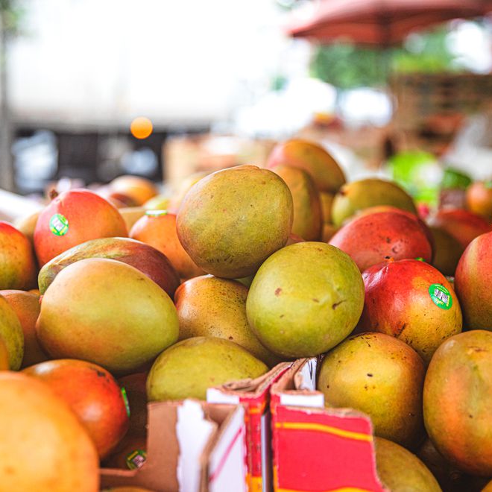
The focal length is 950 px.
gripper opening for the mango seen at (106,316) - 8.1 cm
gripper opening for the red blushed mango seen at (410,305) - 9.7 cm
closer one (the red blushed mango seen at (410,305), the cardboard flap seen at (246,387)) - the cardboard flap
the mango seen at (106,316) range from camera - 72.9 cm
